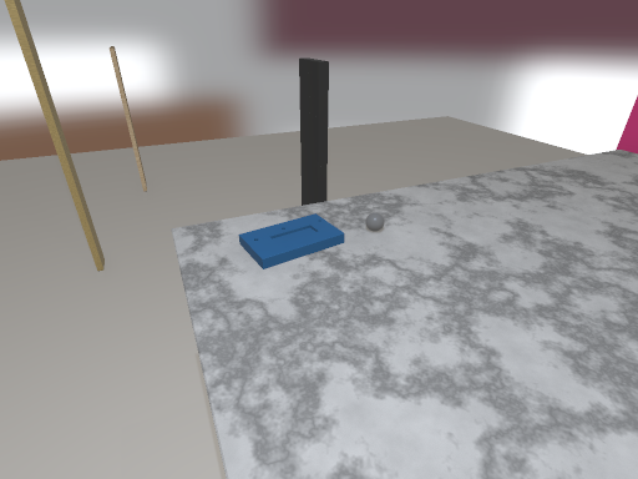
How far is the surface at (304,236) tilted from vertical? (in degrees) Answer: 84
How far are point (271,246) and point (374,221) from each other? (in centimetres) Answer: 22.3
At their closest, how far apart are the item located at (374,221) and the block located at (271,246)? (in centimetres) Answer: 6.6
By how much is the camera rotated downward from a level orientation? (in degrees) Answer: 29
